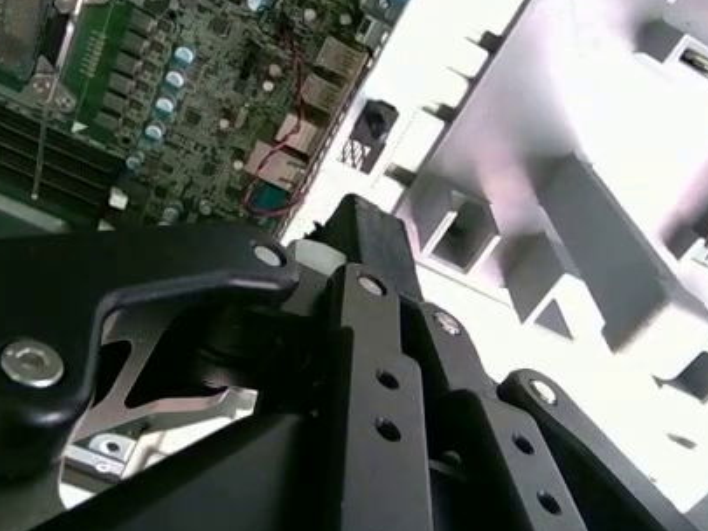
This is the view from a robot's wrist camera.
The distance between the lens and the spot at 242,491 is 72 mm.
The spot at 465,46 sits 341 mm from the camera.
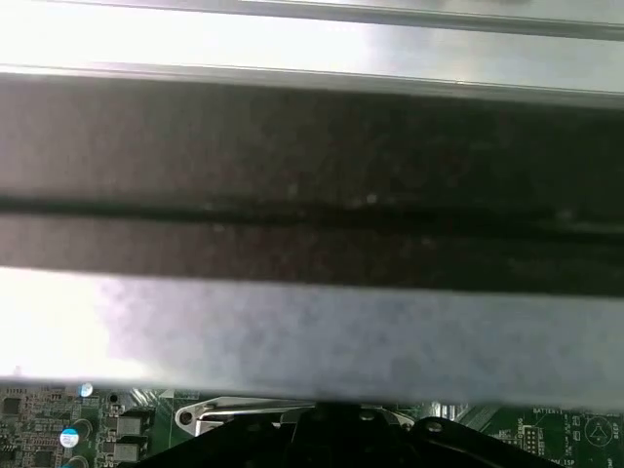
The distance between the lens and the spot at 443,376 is 102 mm.
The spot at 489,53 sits 209 mm from the camera.
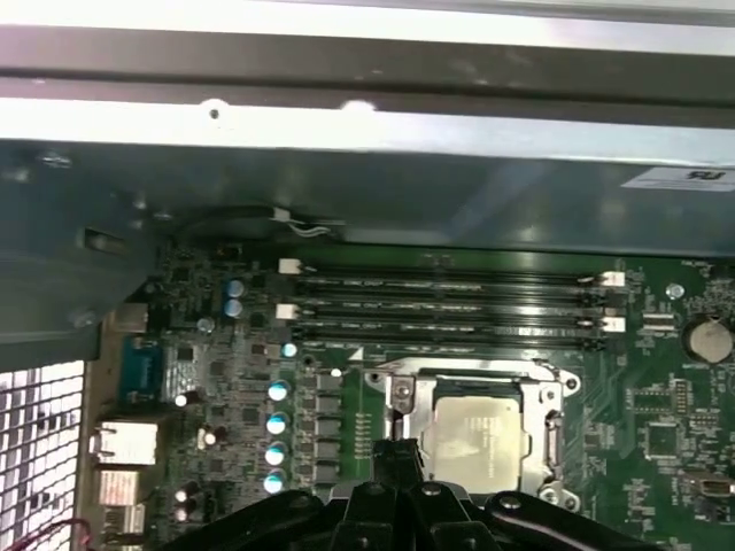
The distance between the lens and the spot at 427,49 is 72 mm.
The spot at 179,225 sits 168 mm from the camera.
